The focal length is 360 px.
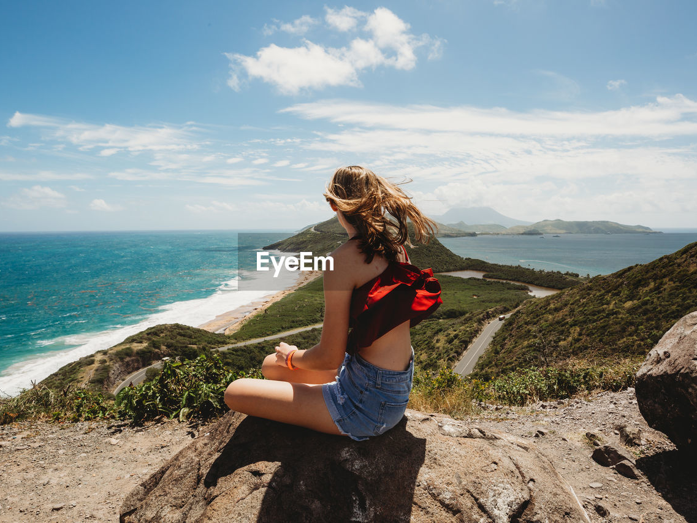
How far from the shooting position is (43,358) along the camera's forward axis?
142 feet

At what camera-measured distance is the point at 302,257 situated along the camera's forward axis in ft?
25.0

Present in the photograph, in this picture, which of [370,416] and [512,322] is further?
[512,322]

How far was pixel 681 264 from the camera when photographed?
82.8 feet

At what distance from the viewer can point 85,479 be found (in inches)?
148

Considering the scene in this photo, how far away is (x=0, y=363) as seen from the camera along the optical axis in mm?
42244

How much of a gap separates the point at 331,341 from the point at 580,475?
343cm

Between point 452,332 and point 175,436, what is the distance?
38.3 m

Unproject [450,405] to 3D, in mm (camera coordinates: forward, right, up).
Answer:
(5602, 1609, -2258)

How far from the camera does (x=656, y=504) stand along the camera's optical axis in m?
3.17

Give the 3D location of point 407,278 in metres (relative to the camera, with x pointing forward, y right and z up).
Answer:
(2.27, 0.38, -0.11)

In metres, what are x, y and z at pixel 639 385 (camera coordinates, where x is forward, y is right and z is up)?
(3.87, 3.19, -1.36)

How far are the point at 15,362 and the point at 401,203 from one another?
5740cm

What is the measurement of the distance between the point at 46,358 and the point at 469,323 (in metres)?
49.6

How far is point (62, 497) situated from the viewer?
11.4ft

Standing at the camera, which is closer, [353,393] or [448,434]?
[353,393]

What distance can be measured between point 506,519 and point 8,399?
24.7ft

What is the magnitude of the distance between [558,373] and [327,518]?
711 centimetres

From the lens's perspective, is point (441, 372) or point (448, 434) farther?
point (441, 372)

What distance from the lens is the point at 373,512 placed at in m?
2.24

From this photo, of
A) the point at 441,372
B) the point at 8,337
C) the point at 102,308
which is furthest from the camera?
the point at 102,308

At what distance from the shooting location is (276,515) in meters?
2.16

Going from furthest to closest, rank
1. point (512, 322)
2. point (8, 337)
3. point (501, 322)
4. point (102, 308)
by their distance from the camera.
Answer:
point (102, 308), point (8, 337), point (501, 322), point (512, 322)
